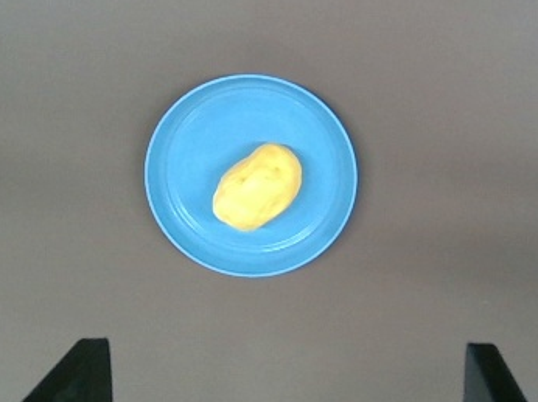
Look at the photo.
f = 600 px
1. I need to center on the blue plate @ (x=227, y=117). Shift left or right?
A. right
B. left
B
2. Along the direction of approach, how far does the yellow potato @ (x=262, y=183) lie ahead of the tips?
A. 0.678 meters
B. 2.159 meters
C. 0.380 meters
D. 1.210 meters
C
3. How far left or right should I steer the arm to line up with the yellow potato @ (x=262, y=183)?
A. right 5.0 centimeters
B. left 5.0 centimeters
B
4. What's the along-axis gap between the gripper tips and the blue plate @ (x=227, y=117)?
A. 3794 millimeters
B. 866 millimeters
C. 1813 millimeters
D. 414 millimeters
D
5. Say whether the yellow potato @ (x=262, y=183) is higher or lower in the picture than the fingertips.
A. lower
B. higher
B
